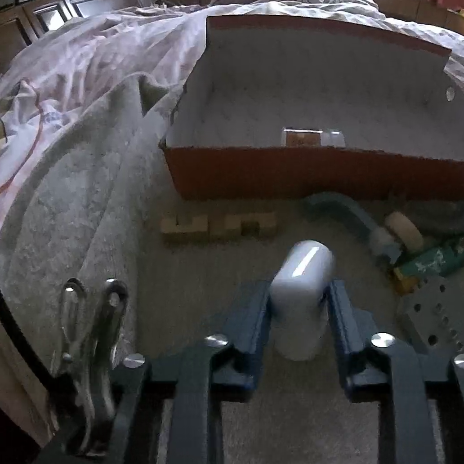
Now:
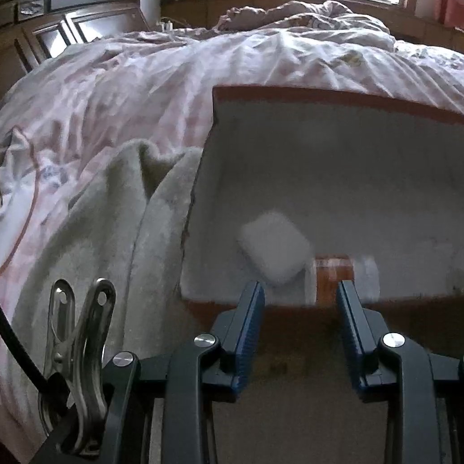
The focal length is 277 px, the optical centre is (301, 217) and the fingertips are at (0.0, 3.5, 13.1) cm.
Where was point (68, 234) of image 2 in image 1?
[69, 140]
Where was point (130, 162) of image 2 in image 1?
[130, 86]
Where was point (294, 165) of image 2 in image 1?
[276, 86]
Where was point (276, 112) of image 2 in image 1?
[259, 36]
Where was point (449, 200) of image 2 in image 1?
[422, 119]
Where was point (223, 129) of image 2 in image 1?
[214, 50]
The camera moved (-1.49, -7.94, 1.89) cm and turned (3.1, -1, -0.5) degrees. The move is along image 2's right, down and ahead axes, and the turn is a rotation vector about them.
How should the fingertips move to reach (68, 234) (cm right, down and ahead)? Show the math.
In image 1: (69, 140)
Lens distortion: too large to triangulate
Depth ≈ 17.5 cm
Right of the camera ≈ -20.0 cm
Down from the camera ≈ 1.4 cm
From the fingertips = (right, down, depth) - fingertips = (-20.0, 1.4, 17.5) - (0.0, 3.5, 13.1) = (-20.0, -2.1, 4.4) cm
Between the fingers? no
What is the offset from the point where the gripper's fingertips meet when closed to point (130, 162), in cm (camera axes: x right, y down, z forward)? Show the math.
In image 1: (130, 86)
Lens distortion: too large to triangulate
Depth ≈ 23.1 cm
Right of the camera ≈ -16.9 cm
Down from the camera ≈ -5.5 cm
From the fingertips = (right, down, depth) - fingertips = (-16.9, -5.5, 23.1) - (0.0, 3.5, 13.1) = (-16.9, -9.0, 10.0) cm
Between the fingers? no
